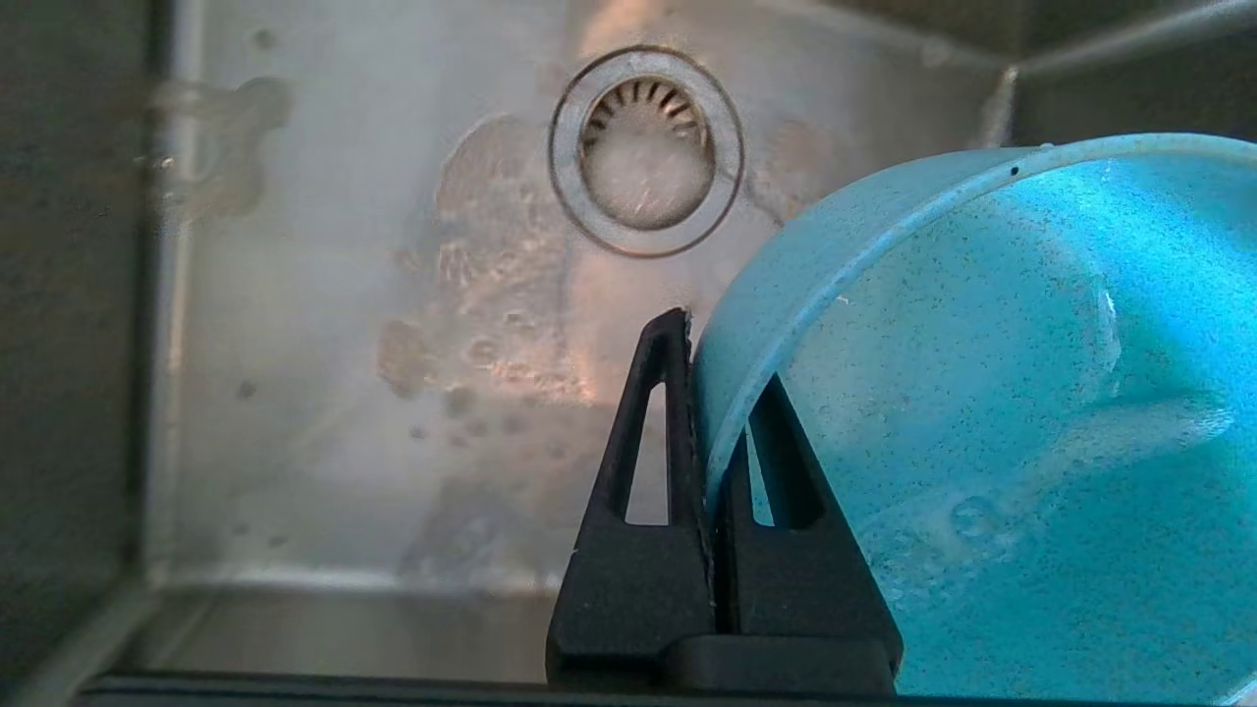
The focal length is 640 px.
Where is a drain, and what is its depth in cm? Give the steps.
Position in the image: (643, 131)
Edge pixels: (599, 60), (692, 244)
Size in the image = √((692 - 599)² + (244 - 60)²) = 206 px
Actual size ≈ 11.4 cm
Depth = focal length · actual size / size in the image = 640 · 11.4 / 206 = 35.4 cm
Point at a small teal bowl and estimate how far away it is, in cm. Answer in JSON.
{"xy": [993, 312], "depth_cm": 14.1}
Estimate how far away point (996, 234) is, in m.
0.132
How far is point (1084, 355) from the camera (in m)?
0.142
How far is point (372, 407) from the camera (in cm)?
34.2
